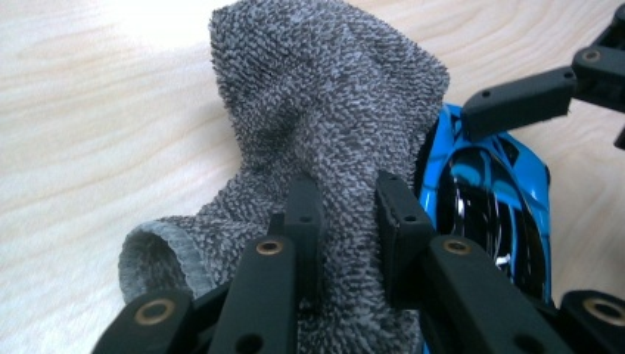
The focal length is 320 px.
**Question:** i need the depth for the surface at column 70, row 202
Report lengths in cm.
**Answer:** It's 11.0 centimetres away.

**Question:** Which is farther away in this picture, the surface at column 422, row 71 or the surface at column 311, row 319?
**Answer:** I think the surface at column 422, row 71.

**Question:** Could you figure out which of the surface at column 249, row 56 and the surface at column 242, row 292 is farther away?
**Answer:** The surface at column 249, row 56 is the more distant one.

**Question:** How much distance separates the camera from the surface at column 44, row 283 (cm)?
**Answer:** The camera is 9.9 centimetres from the surface at column 44, row 283.

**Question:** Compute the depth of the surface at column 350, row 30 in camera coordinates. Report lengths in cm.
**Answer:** About 9.8 centimetres from the camera.

